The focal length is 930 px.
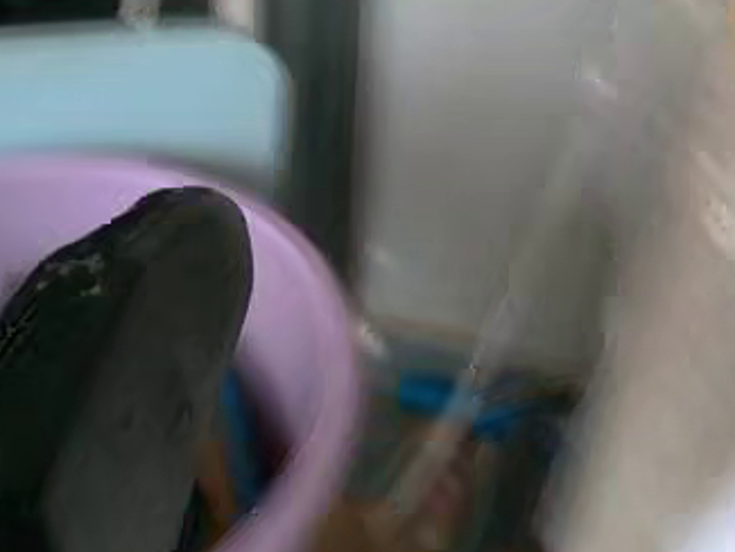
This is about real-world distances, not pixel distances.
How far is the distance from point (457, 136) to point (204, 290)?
0.759 m

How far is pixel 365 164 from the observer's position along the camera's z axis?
2.879 ft

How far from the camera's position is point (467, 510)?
0.892m

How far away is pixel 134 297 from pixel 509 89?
755mm

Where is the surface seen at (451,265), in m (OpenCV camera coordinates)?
(0.082, -0.010, 0.887)

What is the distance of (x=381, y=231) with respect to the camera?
35.48 inches

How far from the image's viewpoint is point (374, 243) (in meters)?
0.910

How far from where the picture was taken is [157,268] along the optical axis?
0.263 ft

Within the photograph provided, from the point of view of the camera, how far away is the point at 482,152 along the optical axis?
2.727ft

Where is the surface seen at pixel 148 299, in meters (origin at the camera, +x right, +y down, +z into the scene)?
(-0.017, 0.002, 0.077)

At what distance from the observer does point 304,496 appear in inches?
13.54

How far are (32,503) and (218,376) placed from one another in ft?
0.126

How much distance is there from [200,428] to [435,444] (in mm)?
842

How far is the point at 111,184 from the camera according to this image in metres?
0.481

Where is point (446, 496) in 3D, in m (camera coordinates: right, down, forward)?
(0.080, 0.214, 0.916)

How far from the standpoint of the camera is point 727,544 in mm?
272
